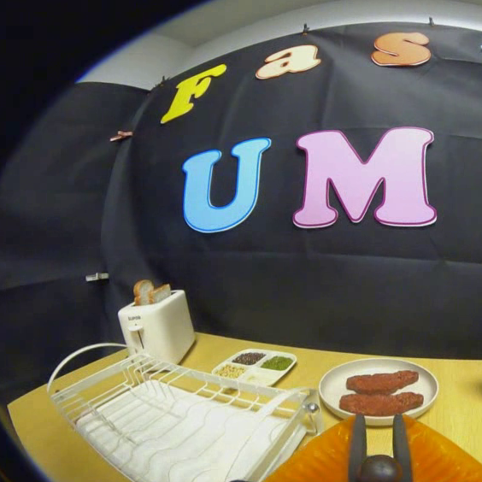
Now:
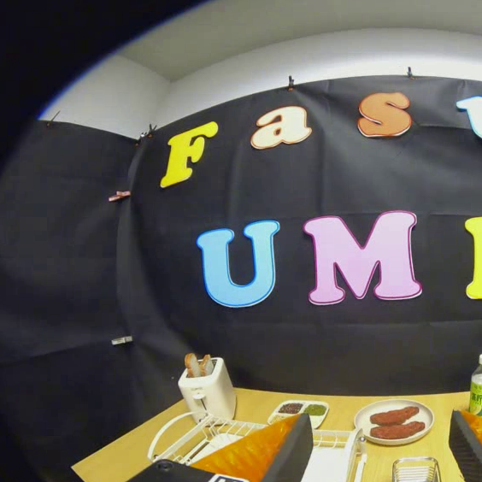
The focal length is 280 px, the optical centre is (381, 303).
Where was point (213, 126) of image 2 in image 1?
[221, 68]
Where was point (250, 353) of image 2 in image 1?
[222, 289]
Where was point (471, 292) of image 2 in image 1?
out of view
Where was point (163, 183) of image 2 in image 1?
[164, 119]
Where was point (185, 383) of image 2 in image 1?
[125, 311]
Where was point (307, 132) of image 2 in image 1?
[315, 62]
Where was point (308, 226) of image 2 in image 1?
[303, 140]
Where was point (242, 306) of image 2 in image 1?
[217, 231]
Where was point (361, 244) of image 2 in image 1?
[364, 159]
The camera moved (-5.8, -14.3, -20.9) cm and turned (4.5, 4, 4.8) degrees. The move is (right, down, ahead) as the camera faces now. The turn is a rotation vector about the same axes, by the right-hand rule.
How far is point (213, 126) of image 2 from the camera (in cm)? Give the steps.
Match in image 1: (221, 68)
Lens distortion: too large to triangulate
Estimated depth ≈ 76.9 cm
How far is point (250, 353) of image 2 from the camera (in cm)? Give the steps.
Match in image 1: (222, 289)
Lens distortion: too large to triangulate
Estimated depth ≈ 89.4 cm
